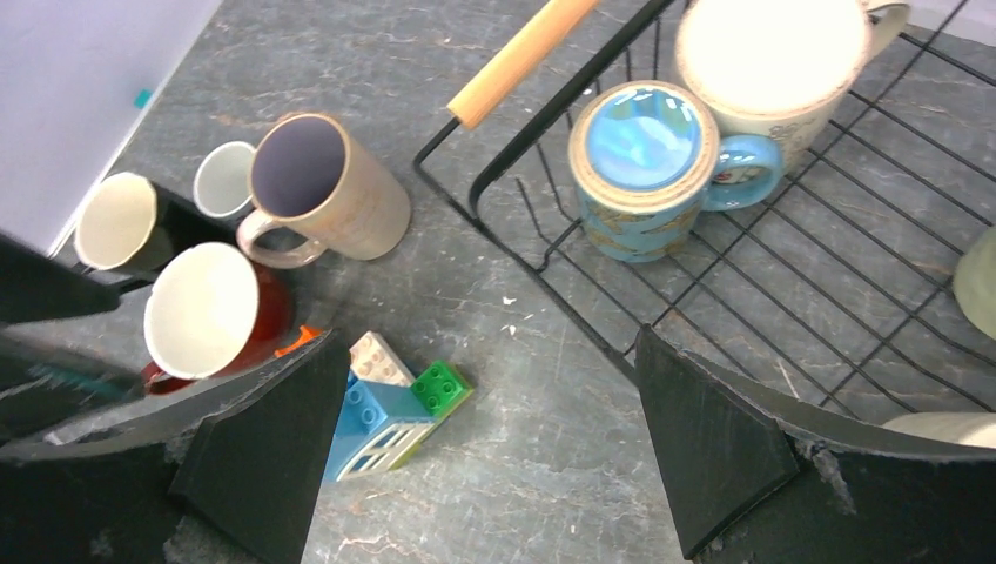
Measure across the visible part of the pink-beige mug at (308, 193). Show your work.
True span ~ 13.4 cm
Endpoints: (249, 181), (410, 214)
Apparent span = sqrt((410 - 249)**2 + (214 - 181)**2) = 164 px
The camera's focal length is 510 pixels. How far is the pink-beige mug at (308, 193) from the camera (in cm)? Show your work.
Distance from the camera = focal length * true span / apparent span = 510 * 13.4 / 164 = 41.7 cm
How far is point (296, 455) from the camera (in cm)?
11.1
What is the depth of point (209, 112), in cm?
57.0
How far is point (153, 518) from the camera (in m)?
0.07
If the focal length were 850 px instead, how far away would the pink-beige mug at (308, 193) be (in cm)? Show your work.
Distance from the camera = focal length * true span / apparent span = 850 * 13.4 / 164 = 69.5 cm
